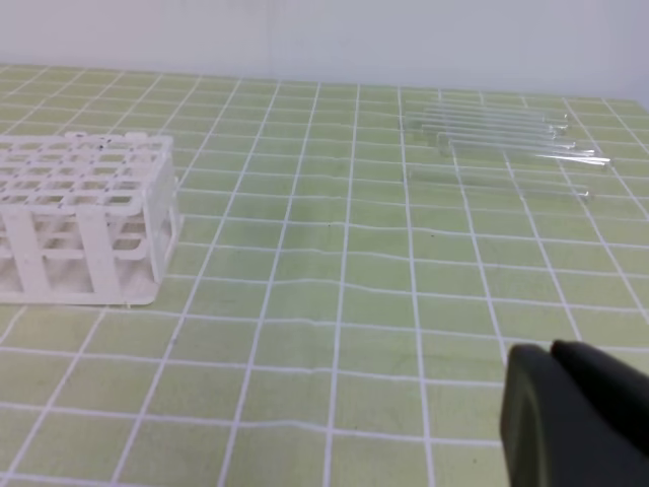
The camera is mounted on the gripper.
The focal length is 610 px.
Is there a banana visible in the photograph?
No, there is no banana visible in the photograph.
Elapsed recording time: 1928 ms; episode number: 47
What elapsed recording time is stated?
1928 ms
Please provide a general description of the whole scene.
A pale green surface marked with a grid of light lines extends towards a plain pale background. A white rack with openings stands on the left, and several clear, slender tube-like objects lie at the upper right. Part of a dark gripper is visible in the lower right corner.
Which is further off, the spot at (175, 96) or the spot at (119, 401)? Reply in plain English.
The spot at (175, 96), by depth.
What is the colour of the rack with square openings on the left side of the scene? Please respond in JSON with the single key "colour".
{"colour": "white"}
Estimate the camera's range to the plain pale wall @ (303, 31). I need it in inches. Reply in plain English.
28.7 inches.
